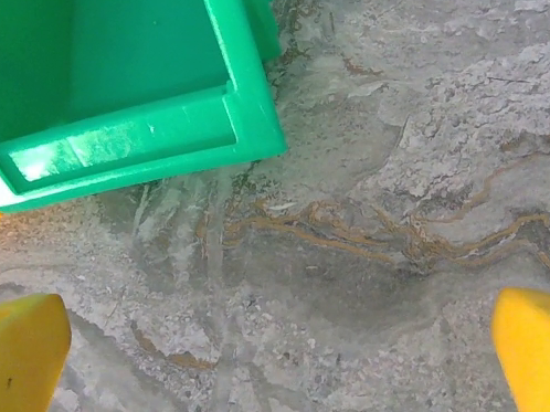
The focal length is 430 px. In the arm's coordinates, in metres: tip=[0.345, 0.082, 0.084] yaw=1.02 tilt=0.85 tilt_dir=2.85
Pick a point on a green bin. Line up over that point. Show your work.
Green bin: pixel (99, 28)
Spot straight below the gripper: (334, 314)
Offset right in the picture ≈ -0.113 m
Offset up in the picture ≈ 0.143 m
Picture right, in the arm's axes = (cos(yaw), sin(yaw)) = (cos(1.02), sin(1.02)) = (0.523, 0.852)
Picture up, in the arm's axes = (-sin(yaw), cos(yaw)) = (-0.852, 0.523)
Move = offset right × picture right + offset up × picture up = -0.113 × (0.523, 0.852) + 0.143 × (-0.852, 0.523) = (-0.181, -0.021) m
New position = tip + move = (0.345, 0.082) + (-0.181, -0.021) = (0.164, 0.061) m
Length of the move = √((-0.181)² + (-0.021)²) = 0.182 m
Already lined up (within 0.02 m)? 0.182 ≥ 0.02, so no
